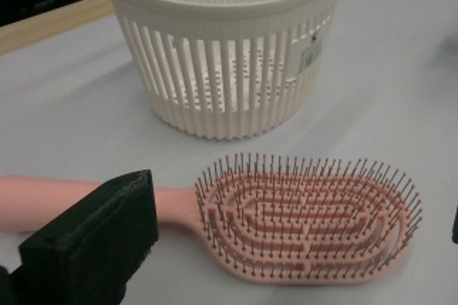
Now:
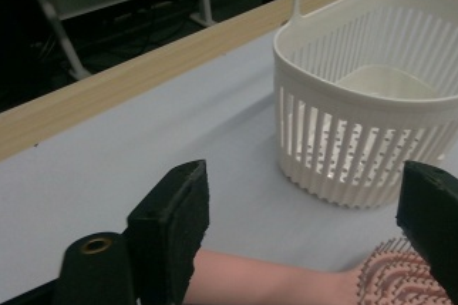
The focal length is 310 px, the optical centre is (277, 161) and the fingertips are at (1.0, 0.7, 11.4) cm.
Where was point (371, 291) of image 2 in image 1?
[217, 202]
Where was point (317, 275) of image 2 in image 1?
[167, 192]
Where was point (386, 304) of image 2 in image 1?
[231, 211]
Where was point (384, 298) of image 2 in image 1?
[230, 207]
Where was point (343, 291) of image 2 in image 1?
[186, 202]
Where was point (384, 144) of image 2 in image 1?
[229, 59]
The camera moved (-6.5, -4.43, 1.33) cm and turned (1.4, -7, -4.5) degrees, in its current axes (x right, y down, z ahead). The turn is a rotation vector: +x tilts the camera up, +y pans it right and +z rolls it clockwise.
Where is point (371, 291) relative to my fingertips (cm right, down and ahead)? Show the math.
Match in image 1: (217, 202)
Lens distortion: small
Corrected for the turn = (217, 202) rotated by (-1.4, 7, 4.5) degrees = (252, 206)
Parallax in x = 252 − 371 = -119 px
Pixels from centre = 252 − 277 = -25 px
Depth = (focal length × move right − pixels from centre × move ahead) ÷ parallax = (310 × (-6.5) − (-25) × 1.33) ÷ (-119) = (-2015 − (-33.25)) ÷ (-119) = -1981.75 ÷ (-119) = 16.7 cm
Right of the camera = (x − centre x) × depth ÷ focal length = (371 − 277) × 16.7 ÷ 310 = 5.1 cm
Down from the camera = (y − centre y) × depth ÷ focal length = (291 − 161) × 16.7 ÷ 310 = 7.0 cm
From the fingertips = (right, down, depth) − fingertips = (5.1, 7.0, 16.7) − (1.0, 0.7, 11.4) = (4.1, 6.3, 5.3) cm
Is that point where the fingertips would close? no
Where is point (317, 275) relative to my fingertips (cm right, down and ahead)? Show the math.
Match in image 1: (167, 192)
Lens distortion: small
Corrected for the turn = (167, 192) rotated by (-1.4, 7, 4.5) degrees = (206, 191)
Parallax in x = 206 − 317 = -111 px
Pixels from centre = 206 − 277 = -71 px
Depth = (focal length × move right − pixels from centre × move ahead) ÷ parallax = (310 × (-6.5) − (-71) × 1.33) ÷ (-111) = (-2015 − (-94.43)) ÷ (-111) = -1920.57 ÷ (-111) = 17.3 cm
Right of the camera = (x − centre x) × depth ÷ focal length = (317 − 277) × 17.3 ÷ 310 = 2.2 cm
Down from the camera = (y − centre y) × depth ÷ focal length = (275 − 161) × 17.3 ÷ 310 = 6.4 cm
From the fingertips = (right, down, depth) − fingertips = (2.2, 6.4, 17.3) − (1.0, 0.7, 11.4) = (1.2, 5.7, 5.9) cm
Is that point where the fingertips would close? no
